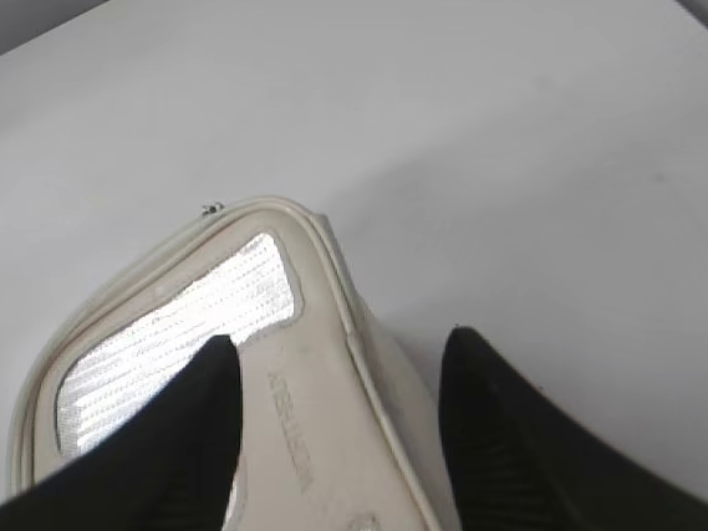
Input: Quick one: depth of the spot at (454, 463)?
A. 11.1 centimeters
B. 5.1 centimeters
Output: A
Input: Given the spot at (133, 19) and the spot at (494, 253), return the one closer to the camera.
A. the spot at (133, 19)
B. the spot at (494, 253)
Output: B
Input: What depth does the camera see the spot at (351, 120) at?
A. 26.1 centimeters
B. 15.0 centimeters
C. 45.3 centimeters
Output: C
Input: Could you tell me how far apart the spot at (454, 463) and the spot at (133, 19) really are?
A. 6.2 centimeters
B. 64.0 centimeters
C. 29.4 centimeters
D. 13.5 centimeters
Output: B
Input: Please report the distance between the lens and the spot at (281, 143).
A. 65.5 centimeters
B. 92.2 centimeters
C. 46.5 centimeters
Output: C
Input: depth from camera for the spot at (546, 213)
A. 18.9 centimeters
B. 9.8 centimeters
C. 36.3 centimeters
Output: C
Input: How far back from the lens is the spot at (596, 163)?
A. 125.6 centimeters
B. 68.0 centimeters
C. 19.9 centimeters
D. 36.8 centimeters
Output: D
